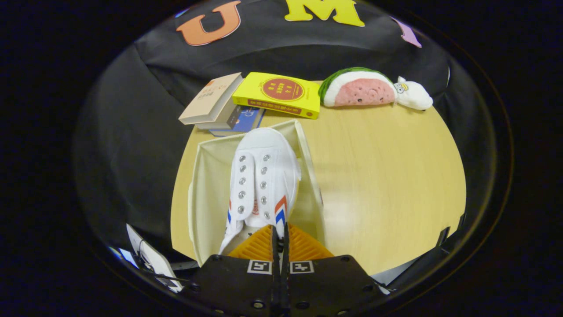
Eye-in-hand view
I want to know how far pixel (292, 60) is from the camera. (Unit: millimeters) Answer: Around 476 mm.
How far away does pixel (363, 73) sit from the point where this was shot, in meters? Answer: Looks like 0.296 m.
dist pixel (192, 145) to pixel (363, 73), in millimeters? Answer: They're about 680 mm apart.
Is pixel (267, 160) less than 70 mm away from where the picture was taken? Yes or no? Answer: no
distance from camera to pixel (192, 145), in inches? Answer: I'd estimate 18.9 in.
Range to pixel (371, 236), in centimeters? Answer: It's roughly 23.4 cm from the lens.
